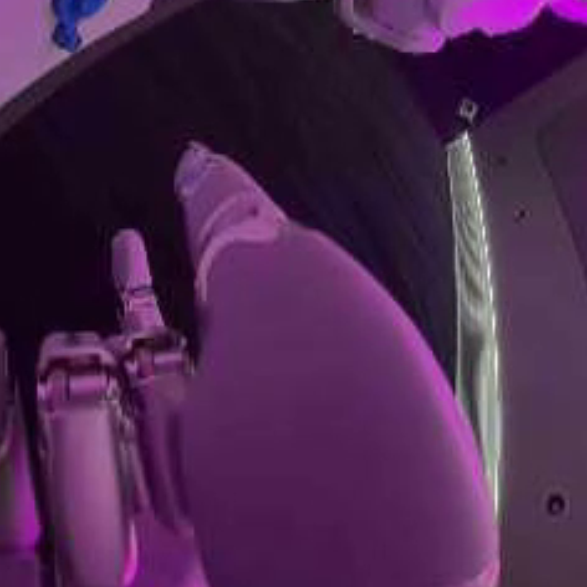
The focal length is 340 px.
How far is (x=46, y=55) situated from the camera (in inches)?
8.25

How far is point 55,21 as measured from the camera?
0.630ft

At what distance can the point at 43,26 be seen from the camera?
181mm

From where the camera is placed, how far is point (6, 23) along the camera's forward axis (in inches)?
5.56

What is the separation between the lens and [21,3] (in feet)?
0.469

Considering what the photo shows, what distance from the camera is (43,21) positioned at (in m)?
0.177

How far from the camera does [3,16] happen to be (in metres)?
0.135
